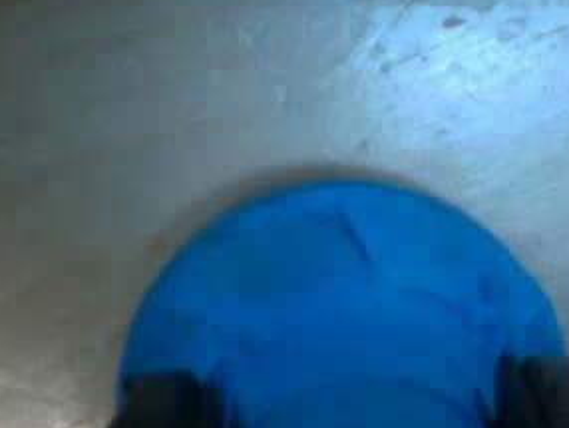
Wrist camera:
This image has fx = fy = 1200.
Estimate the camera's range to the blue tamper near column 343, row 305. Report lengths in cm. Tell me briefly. Approximately 11.4 centimetres.
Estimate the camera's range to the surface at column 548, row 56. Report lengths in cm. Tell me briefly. Approximately 13.7 centimetres.
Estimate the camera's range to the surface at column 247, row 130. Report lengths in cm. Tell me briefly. Approximately 13.6 centimetres.
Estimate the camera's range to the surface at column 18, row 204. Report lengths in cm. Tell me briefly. Approximately 13.6 centimetres.
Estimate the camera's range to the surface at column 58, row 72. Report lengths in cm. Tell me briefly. Approximately 13.4 centimetres.
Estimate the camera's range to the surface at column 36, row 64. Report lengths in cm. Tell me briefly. Approximately 13.3 centimetres.
